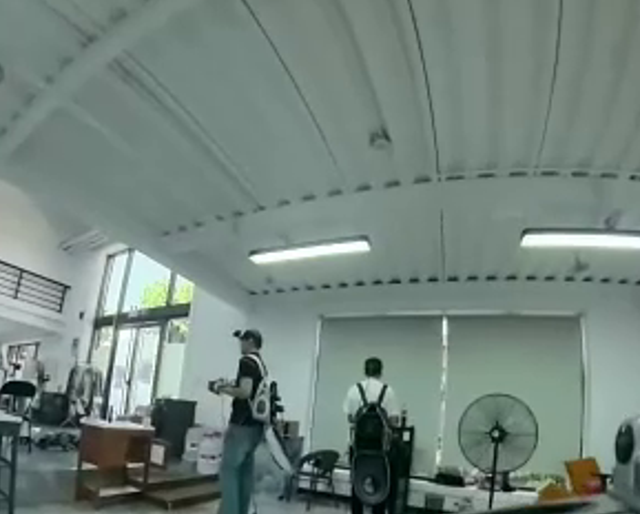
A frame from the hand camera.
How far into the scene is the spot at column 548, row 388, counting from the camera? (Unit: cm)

Close to 379.5 centimetres.

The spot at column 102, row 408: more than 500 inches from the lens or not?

no

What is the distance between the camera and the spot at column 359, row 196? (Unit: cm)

The depth is 317.5 centimetres.

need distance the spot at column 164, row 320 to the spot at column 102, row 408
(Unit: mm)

roughly 2108 millimetres

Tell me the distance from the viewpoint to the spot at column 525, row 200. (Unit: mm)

Its depth is about 2747 millimetres.

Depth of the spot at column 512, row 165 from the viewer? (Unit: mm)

Roughly 2662 millimetres.

